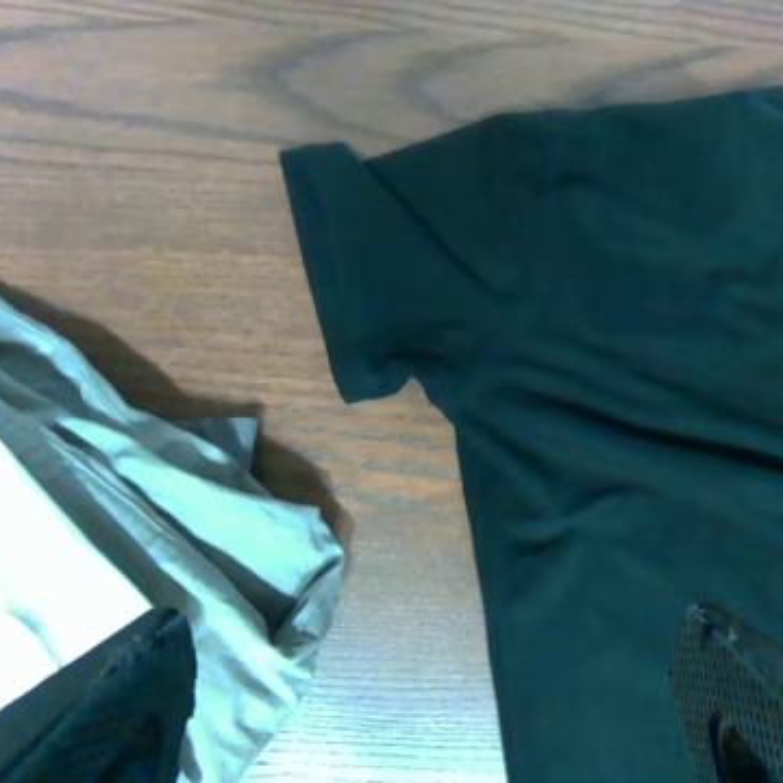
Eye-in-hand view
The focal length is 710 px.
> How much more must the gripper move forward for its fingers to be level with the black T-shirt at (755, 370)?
29.8 cm
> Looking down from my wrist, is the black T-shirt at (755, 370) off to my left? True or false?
false
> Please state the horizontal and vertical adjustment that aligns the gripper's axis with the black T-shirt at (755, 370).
right by 18.4 cm, down by 9.5 cm
